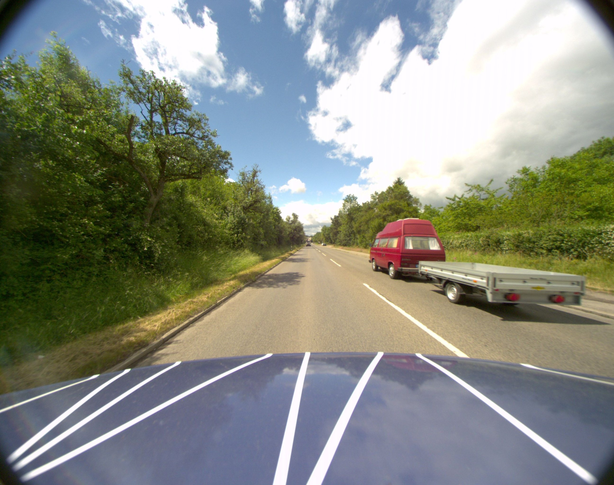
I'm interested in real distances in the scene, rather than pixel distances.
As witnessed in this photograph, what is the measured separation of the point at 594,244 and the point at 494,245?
4.89 meters

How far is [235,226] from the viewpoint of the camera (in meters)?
18.9

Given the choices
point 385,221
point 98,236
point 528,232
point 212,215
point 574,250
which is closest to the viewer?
point 98,236

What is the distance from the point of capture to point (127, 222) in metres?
7.92

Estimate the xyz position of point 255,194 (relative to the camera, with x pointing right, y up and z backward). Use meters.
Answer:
(-4.36, 4.10, -17.67)

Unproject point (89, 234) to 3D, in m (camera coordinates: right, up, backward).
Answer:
(-6.71, 0.32, -6.62)

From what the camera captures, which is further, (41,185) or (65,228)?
(65,228)

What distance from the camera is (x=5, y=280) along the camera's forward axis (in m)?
4.86

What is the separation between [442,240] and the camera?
7209 mm

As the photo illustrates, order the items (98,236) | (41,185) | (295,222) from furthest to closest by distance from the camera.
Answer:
(295,222)
(98,236)
(41,185)

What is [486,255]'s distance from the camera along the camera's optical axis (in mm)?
14330

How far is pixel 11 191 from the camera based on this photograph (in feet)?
16.8

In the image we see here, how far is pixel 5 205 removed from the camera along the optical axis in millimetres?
4514

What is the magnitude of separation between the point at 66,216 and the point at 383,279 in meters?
11.2

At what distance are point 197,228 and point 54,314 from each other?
9.65 meters

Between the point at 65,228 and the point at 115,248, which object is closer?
the point at 65,228

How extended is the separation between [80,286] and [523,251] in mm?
19491

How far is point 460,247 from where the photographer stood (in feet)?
23.2

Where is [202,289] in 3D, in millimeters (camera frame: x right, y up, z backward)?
(-4130, -1749, -8413)

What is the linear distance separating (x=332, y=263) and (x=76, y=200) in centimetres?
1371

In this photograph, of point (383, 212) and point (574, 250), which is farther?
point (383, 212)

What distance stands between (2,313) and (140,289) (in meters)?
2.64

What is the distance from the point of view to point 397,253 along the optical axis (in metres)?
8.36
